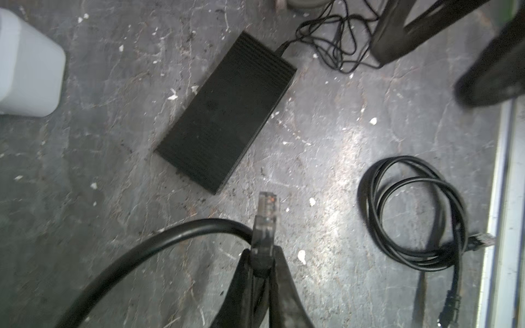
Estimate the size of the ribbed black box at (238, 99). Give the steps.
Physical size ≈ 13.7 cm
Opposite edges: (185, 173), (273, 52)
Apparent size = √((273 - 185)² + (173 - 52)²) = 150 px
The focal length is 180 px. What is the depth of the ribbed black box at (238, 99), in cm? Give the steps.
Depth = focal length · physical size / apparent size = 180 · 13.7 / 150 = 16.4 cm
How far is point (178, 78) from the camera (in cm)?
20.0
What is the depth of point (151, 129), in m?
0.191
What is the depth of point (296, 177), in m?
0.196
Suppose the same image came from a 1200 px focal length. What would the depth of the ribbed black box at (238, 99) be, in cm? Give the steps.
Depth = focal length · physical size / apparent size = 1200 · 13.7 / 150 = 109.6 cm
